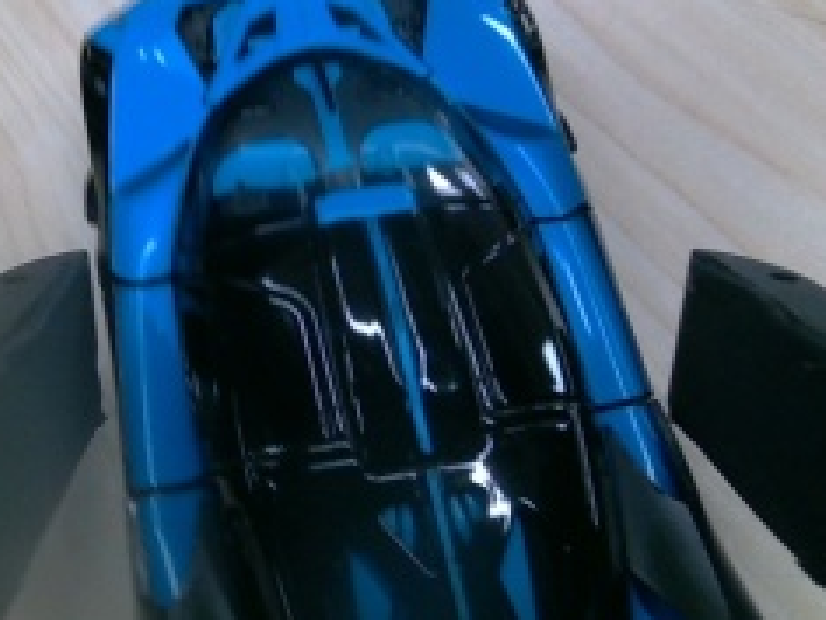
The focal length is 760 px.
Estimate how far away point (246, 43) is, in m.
0.090
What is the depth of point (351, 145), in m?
0.082
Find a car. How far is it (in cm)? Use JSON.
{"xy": [414, 499], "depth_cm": 7.0}
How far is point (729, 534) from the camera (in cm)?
10.2
